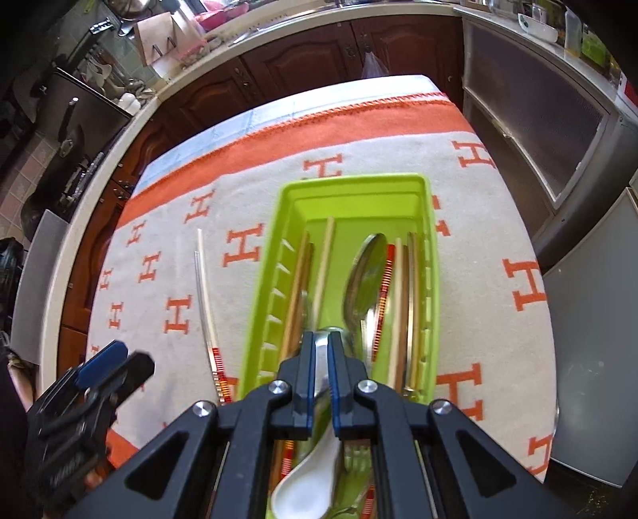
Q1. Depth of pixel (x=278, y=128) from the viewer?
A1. 31.5 cm

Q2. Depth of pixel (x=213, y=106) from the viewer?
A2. 68.0 cm

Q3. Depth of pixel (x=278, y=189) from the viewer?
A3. 26.1 cm

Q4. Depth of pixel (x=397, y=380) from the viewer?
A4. 15.0 cm

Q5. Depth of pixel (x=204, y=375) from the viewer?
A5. 20.3 cm

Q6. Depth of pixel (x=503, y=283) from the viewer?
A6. 15.5 cm

